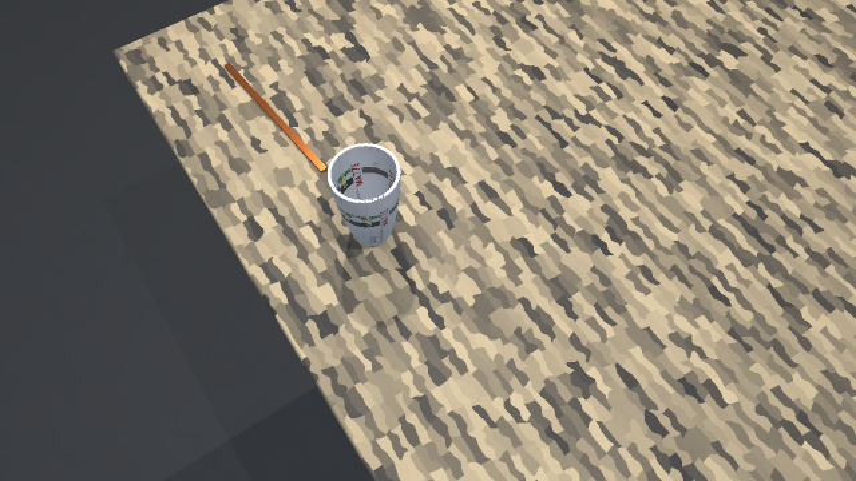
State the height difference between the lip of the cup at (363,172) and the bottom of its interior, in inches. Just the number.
4.7

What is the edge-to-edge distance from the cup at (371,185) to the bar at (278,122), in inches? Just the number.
3.2

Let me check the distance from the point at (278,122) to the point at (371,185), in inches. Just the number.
7.8

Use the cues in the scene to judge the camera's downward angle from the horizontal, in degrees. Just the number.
60

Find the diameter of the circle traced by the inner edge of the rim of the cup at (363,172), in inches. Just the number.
2.9

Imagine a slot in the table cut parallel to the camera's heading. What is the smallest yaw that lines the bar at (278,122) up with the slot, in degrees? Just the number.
38

